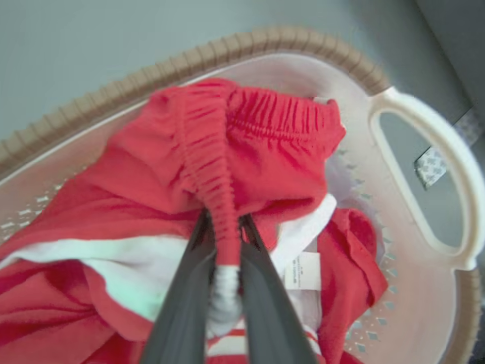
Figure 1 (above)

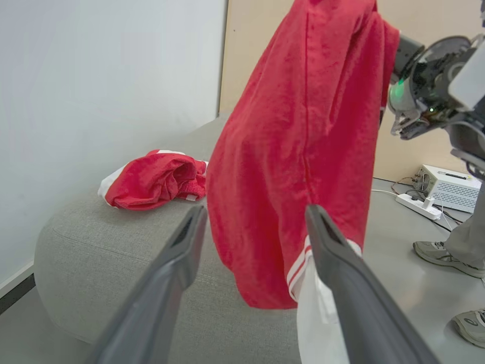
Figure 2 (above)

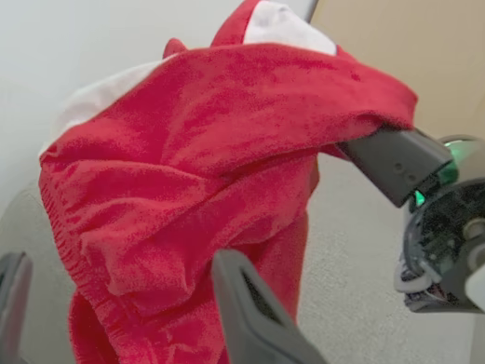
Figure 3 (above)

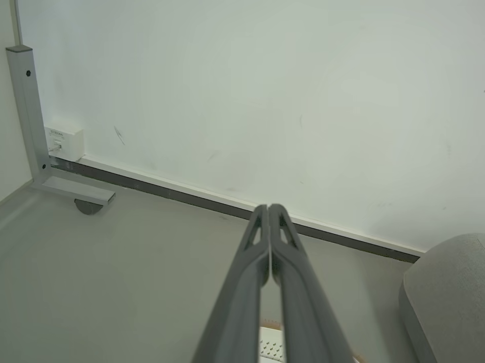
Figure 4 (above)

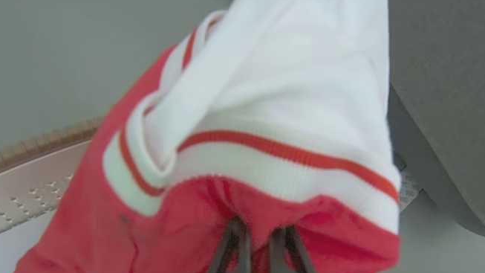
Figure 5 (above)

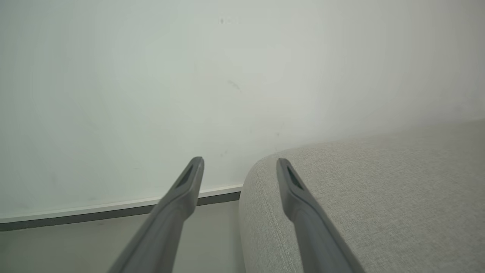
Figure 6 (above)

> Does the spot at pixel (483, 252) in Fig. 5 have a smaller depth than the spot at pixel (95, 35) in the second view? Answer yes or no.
yes
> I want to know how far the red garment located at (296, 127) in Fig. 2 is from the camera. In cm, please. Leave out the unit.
18
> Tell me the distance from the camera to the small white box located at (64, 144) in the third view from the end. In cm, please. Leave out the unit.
71
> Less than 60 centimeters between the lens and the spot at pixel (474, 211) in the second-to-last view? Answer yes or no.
yes
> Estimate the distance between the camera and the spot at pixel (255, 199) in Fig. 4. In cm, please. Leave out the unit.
79
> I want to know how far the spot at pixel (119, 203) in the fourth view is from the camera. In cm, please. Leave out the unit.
75
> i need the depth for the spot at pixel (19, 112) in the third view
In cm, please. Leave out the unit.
76
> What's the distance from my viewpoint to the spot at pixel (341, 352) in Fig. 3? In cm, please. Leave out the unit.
46
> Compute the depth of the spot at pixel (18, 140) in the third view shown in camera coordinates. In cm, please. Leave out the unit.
78
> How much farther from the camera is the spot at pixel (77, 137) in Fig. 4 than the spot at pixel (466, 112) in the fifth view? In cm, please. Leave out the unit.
39
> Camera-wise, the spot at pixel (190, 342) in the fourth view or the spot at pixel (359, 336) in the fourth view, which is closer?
spot at pixel (190, 342) in the fourth view
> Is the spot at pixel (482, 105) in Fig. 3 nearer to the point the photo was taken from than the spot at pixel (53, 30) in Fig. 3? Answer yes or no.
no
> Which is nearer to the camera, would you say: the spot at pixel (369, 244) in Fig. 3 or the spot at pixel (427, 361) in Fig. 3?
spot at pixel (427, 361) in Fig. 3
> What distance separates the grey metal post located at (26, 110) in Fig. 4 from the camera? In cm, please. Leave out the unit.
54
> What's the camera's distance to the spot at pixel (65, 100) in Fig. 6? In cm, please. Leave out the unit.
48
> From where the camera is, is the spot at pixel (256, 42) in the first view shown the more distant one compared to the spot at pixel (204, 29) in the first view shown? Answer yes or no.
no
